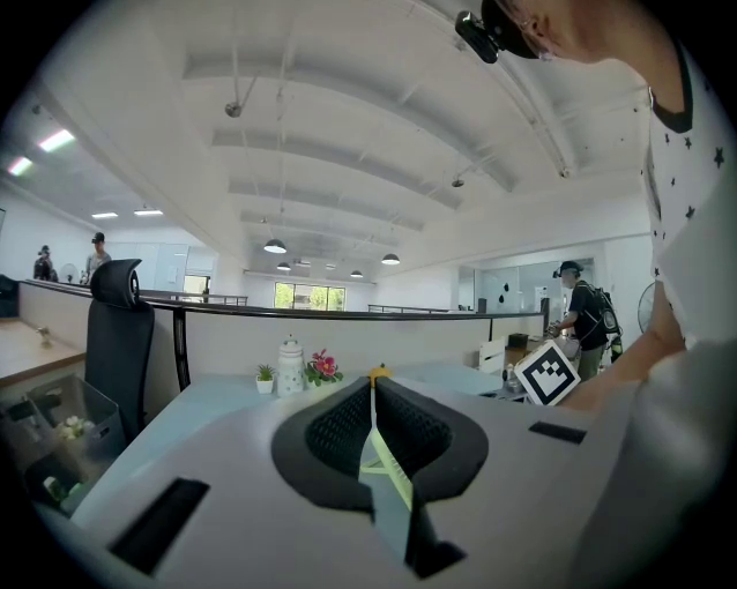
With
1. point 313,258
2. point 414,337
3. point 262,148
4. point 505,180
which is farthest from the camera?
point 313,258

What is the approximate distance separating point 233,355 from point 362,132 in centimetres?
322.4

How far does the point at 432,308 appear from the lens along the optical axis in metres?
4.911

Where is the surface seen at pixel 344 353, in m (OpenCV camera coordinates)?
(-0.100, 0.253, 0.714)

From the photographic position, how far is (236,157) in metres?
2.235

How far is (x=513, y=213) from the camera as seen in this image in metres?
2.942

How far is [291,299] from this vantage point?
18.654ft

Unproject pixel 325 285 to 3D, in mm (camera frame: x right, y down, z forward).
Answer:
(-1510, -301, 5968)

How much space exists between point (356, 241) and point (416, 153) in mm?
3791

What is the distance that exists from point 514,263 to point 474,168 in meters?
3.257

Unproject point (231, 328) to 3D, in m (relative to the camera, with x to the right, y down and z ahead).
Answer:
(-0.504, 0.127, 0.542)

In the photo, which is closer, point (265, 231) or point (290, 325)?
point (290, 325)

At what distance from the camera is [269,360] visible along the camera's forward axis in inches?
23.32

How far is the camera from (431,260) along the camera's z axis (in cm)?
495.7

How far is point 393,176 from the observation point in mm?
3145

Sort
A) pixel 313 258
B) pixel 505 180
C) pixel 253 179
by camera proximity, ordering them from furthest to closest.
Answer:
1. pixel 313 258
2. pixel 253 179
3. pixel 505 180

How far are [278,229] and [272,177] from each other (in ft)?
7.263

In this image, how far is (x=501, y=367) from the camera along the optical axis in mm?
1091

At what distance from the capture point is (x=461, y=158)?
91.25 inches

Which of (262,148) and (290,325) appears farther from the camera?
(262,148)

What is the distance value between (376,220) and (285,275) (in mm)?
3600

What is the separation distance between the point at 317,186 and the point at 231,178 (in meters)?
1.950

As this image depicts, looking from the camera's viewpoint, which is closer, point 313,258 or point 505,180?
point 505,180
